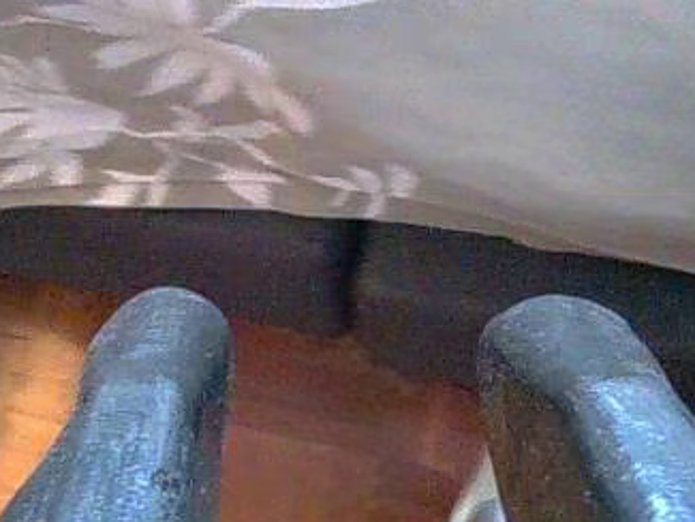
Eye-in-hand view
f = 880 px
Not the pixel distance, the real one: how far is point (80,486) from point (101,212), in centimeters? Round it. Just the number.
33
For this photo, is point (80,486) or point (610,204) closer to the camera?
point (80,486)
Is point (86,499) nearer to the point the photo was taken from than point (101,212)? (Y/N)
Y.
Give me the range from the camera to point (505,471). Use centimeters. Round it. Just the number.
10
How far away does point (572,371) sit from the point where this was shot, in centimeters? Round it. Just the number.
8
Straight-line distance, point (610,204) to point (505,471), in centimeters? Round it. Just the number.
18
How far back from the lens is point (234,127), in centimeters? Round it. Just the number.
27
